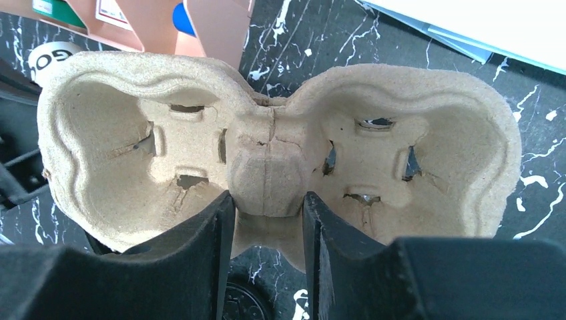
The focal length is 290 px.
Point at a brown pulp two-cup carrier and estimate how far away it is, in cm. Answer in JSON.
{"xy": [427, 167], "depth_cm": 14.7}
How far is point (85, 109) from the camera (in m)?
0.135
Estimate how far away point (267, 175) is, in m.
0.126
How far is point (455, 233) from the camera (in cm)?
13.5
